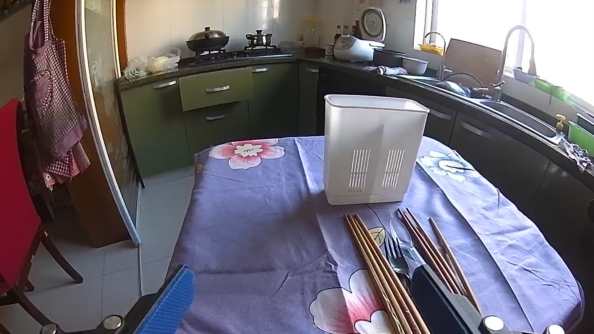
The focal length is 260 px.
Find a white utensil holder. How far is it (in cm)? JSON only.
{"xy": [375, 151], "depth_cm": 35.0}
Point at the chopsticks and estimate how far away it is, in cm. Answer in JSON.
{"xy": [390, 291], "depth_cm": 26.7}
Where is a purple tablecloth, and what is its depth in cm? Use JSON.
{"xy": [262, 240], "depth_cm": 33.7}
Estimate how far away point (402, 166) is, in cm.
37.1
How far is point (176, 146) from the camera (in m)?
1.66
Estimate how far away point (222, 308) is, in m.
0.25
